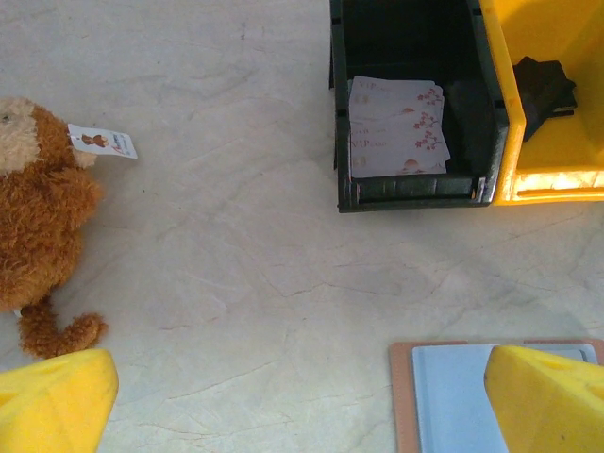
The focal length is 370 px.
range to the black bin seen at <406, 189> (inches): 11.3
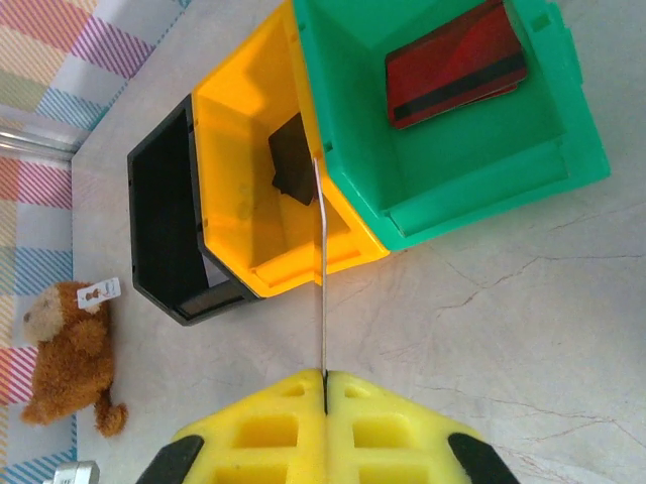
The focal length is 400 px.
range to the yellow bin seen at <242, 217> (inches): 12.6
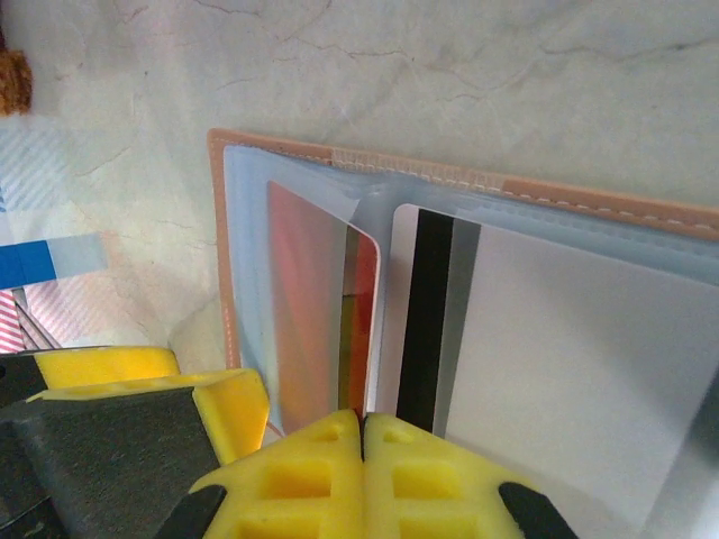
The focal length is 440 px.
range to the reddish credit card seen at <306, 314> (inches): 5.3
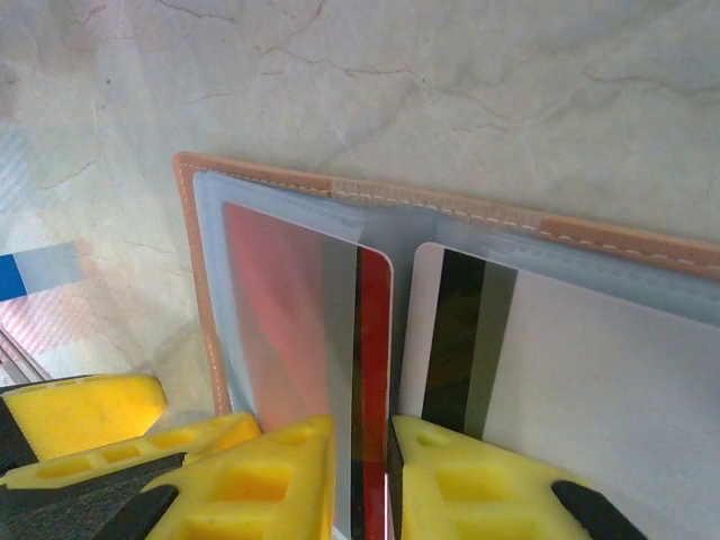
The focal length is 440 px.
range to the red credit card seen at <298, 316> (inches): 3.9
